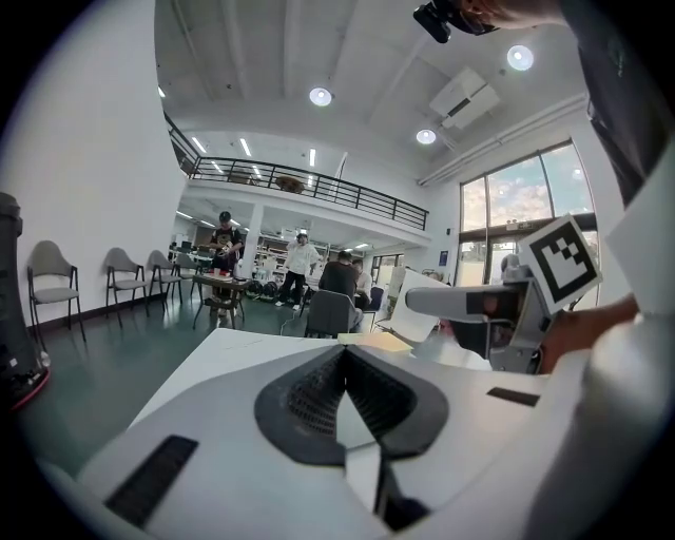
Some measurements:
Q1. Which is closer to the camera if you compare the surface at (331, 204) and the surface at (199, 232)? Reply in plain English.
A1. Depth-wise, of the surface at (331, 204) and the surface at (199, 232), the nearer is the surface at (331, 204).

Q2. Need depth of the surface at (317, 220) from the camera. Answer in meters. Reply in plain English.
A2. From where the picture was taken, the surface at (317, 220) is about 4.5m away.

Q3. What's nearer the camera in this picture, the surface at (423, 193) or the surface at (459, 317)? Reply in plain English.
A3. In this photo, of the surface at (423, 193) and the surface at (459, 317), the one closer to the camera is the surface at (459, 317).

